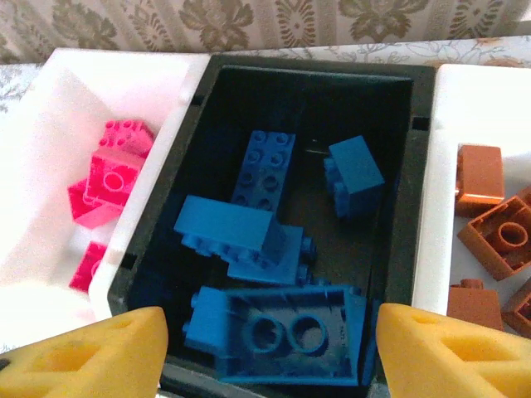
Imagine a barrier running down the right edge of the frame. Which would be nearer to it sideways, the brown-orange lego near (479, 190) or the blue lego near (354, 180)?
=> the brown-orange lego
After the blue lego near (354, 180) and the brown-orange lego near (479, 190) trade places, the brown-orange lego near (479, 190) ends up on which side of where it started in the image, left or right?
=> left
